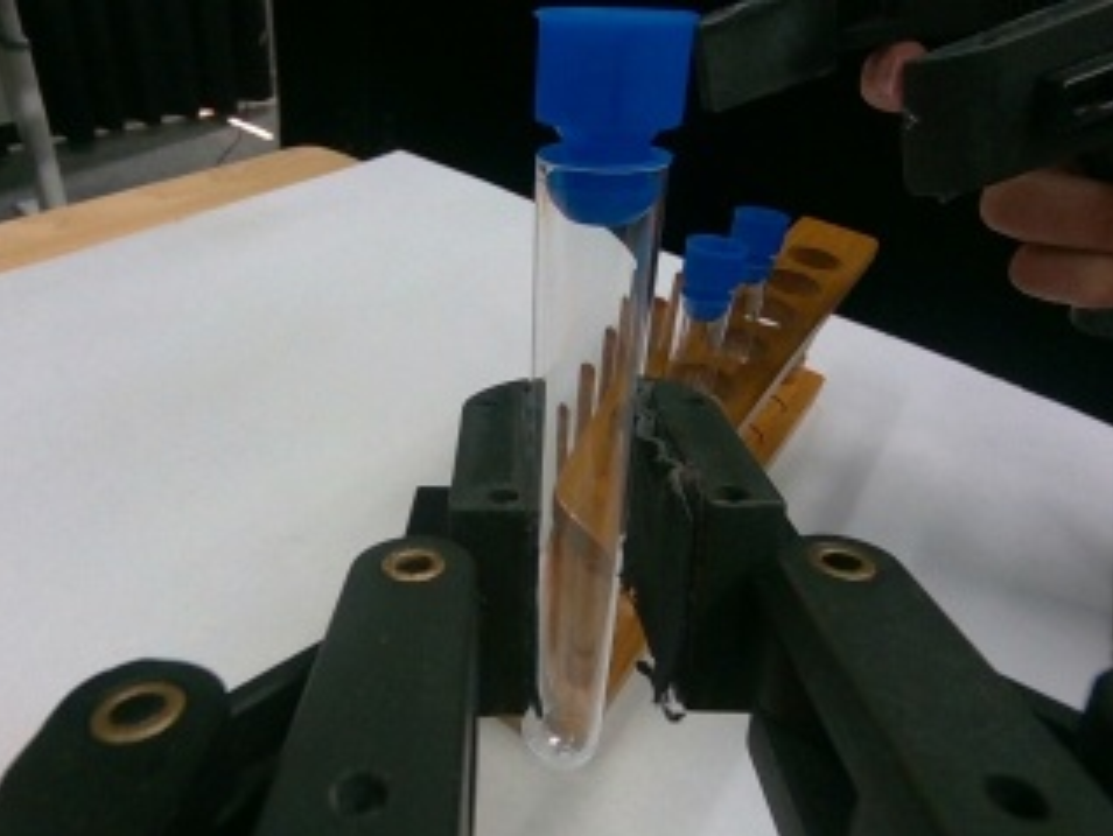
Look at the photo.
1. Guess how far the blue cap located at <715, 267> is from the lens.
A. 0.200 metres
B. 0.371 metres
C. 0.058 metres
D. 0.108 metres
A
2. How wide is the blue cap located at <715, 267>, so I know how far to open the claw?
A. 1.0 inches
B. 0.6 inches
B
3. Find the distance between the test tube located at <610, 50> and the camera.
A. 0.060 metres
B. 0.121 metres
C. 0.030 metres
A
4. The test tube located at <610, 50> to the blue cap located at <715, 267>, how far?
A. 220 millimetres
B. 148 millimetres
B
